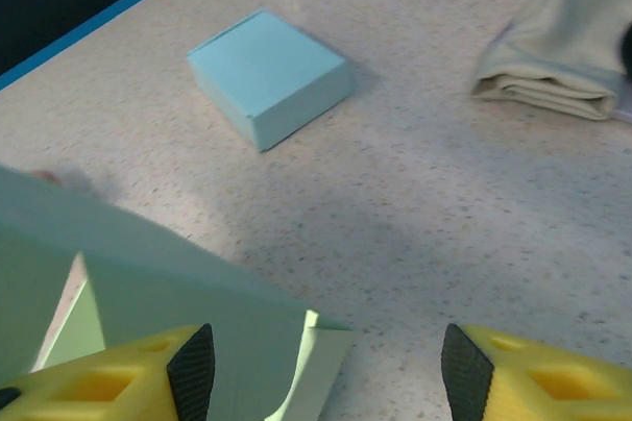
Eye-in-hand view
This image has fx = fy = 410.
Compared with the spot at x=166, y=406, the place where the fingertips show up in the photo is higher.
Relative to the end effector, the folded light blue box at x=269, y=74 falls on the left.
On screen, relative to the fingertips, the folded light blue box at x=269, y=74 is higher.
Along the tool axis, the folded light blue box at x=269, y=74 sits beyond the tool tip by 318 mm.
